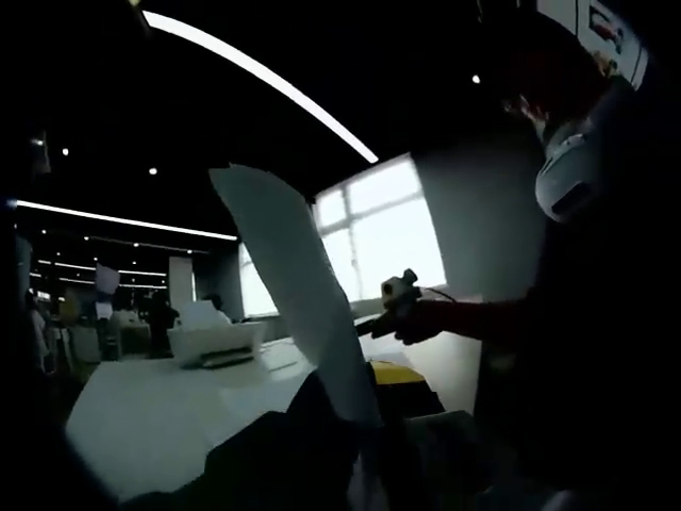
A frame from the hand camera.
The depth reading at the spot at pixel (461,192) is 234 cm.
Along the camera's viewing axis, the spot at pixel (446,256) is 238 cm out.
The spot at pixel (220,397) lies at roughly 35 cm from the camera.
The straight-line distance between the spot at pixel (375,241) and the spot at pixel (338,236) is 60 cm.
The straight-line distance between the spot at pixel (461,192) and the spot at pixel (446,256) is 77 cm.
